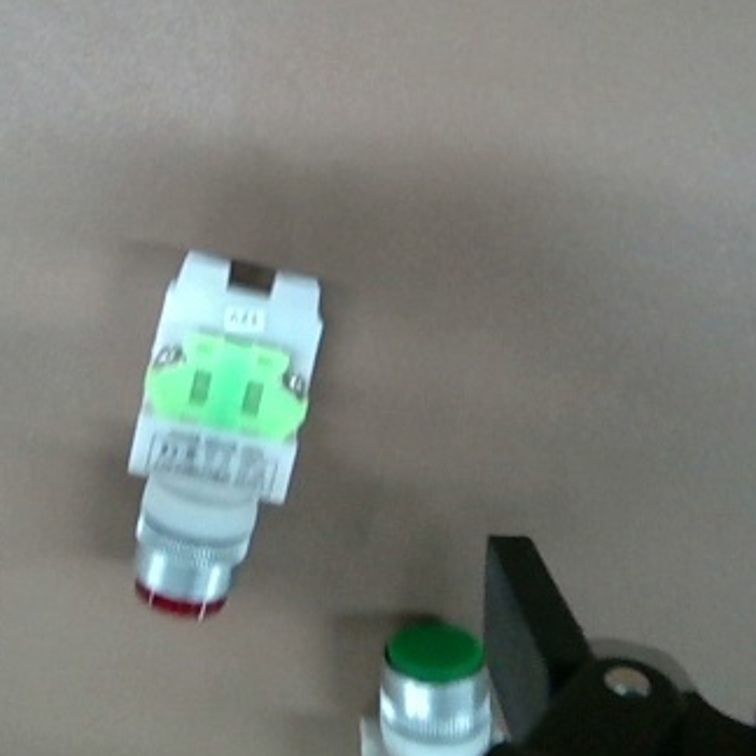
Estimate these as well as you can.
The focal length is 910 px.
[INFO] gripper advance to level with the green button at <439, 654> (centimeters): 6.1
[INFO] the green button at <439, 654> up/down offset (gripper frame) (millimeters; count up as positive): -46
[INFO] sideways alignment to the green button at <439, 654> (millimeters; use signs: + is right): 47
